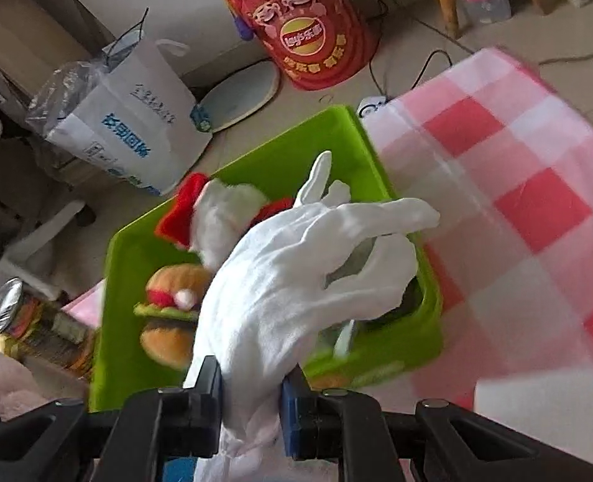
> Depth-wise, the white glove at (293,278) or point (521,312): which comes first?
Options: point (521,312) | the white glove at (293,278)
the white glove at (293,278)
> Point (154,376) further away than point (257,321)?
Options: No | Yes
Yes
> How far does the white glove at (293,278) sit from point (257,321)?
0.017 m.
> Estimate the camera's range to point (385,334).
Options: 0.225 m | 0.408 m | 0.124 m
0.225 m
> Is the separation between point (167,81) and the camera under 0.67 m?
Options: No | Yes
No
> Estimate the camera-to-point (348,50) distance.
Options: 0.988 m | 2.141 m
0.988 m
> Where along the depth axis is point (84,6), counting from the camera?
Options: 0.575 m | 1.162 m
1.162 m
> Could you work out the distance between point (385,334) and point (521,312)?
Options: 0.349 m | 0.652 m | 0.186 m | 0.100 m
0.100 m
